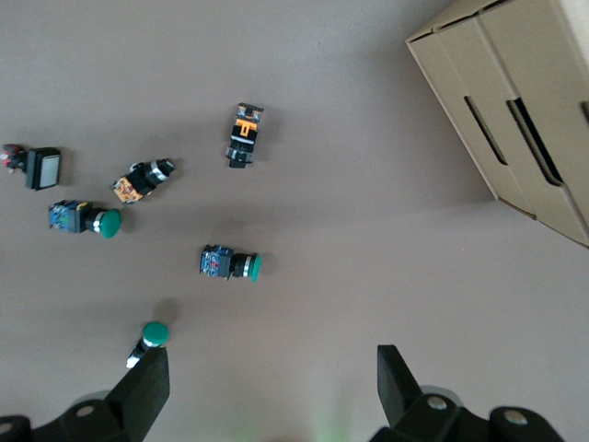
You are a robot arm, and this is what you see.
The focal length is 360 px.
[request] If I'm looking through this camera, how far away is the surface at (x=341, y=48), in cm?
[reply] 41.6
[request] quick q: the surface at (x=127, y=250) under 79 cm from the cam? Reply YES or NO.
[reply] YES
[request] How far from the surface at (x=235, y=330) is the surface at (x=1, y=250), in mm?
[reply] 349
